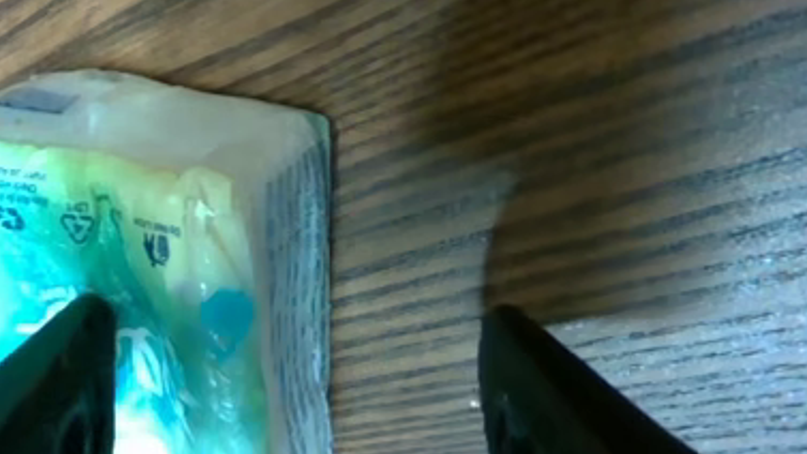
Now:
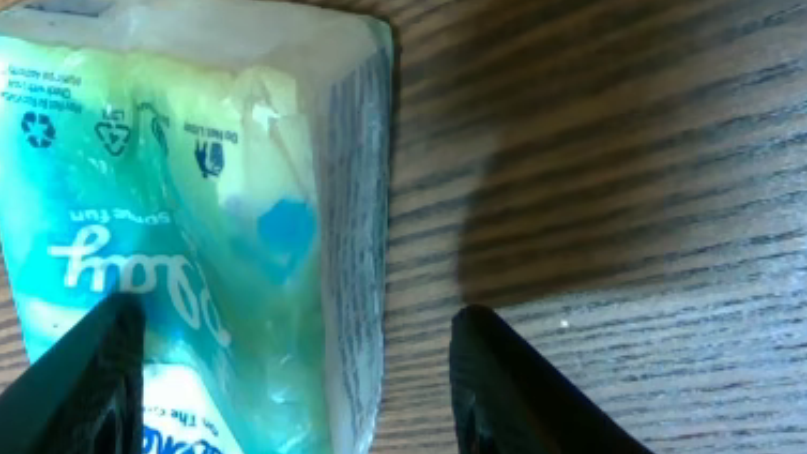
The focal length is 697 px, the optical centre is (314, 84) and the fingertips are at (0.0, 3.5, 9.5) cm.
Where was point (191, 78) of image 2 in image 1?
[141, 177]
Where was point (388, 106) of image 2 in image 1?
[326, 192]
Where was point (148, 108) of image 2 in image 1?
[106, 199]
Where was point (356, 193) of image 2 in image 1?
[296, 274]
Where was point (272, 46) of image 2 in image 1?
[214, 146]
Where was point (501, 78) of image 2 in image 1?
[440, 176]
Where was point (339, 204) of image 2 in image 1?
[279, 286]
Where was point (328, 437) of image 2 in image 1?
out of view
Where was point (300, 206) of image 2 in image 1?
[238, 295]
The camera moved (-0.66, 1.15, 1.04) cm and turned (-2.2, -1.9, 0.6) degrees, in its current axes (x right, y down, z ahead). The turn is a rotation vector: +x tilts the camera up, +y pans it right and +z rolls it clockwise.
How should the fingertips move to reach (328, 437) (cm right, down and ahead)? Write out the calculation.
Same point in image 1: out of view, so can't triangulate
Depth by eye ≈ 9.1 cm
Right of the camera = (x - centre x) · depth / focal length = (328 - 314) · 9.1 / 697 = 0.2 cm
Down from the camera = (y - centre y) · depth / focal length = (437 - 84) · 9.1 / 697 = 4.6 cm
From the fingertips = (right, down, depth) - fingertips = (0.2, 4.6, 9.1) - (0.0, 3.5, 9.5) = (0.2, 1.1, -0.4) cm
Would the fingertips close on that exact spot? yes
